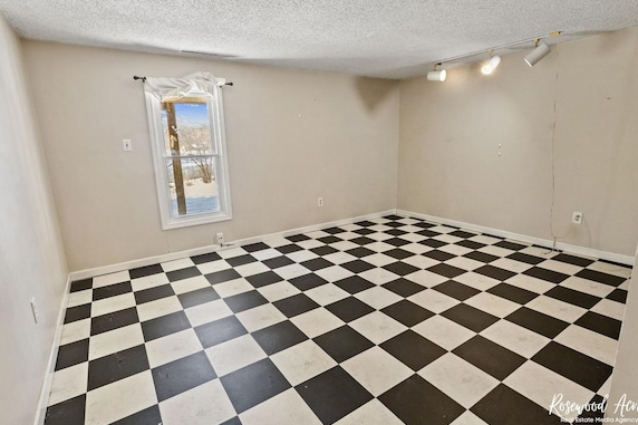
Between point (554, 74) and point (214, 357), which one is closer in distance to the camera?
point (214, 357)

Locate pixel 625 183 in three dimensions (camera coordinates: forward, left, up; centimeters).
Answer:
(295, -286, 27)

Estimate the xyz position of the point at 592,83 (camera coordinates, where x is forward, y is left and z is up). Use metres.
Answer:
(3.03, -2.64, 1.25)

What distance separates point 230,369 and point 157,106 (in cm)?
261

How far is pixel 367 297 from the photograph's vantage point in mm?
2540

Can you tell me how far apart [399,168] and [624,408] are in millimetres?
4471

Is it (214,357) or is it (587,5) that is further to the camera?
(587,5)

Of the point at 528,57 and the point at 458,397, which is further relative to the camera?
the point at 528,57

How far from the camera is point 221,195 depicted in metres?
3.65

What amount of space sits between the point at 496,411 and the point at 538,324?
96cm

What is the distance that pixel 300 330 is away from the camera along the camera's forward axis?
2.11 metres

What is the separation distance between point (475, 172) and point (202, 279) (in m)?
3.58

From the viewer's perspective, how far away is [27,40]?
2529mm

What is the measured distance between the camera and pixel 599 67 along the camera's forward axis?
2969mm

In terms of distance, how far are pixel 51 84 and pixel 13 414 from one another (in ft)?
8.65

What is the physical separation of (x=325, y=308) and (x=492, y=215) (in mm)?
2827

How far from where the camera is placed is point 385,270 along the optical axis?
120 inches

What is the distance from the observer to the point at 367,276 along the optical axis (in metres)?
2.93

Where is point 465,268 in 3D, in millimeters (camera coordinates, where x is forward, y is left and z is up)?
(3063, -1427, -542)

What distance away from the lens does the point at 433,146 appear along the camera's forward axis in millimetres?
4595

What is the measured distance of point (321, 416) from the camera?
1451mm

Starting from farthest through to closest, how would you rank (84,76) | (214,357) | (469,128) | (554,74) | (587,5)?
1. (469,128)
2. (554,74)
3. (84,76)
4. (587,5)
5. (214,357)

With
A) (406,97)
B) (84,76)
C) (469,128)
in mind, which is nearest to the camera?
(84,76)
